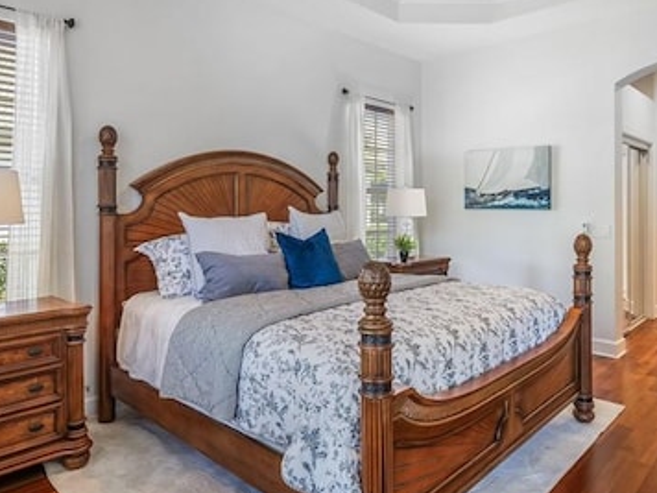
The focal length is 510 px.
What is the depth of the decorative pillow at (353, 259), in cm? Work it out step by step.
Opposite edges: (342, 241), (356, 278)
True span ≈ 28.1 cm
Span in pixels = √((356 - 342)² + (278 - 241)²) = 40 px
Depth = focal length · true span / span in pixels = 510 · 28.1 / 40 = 358.3 cm
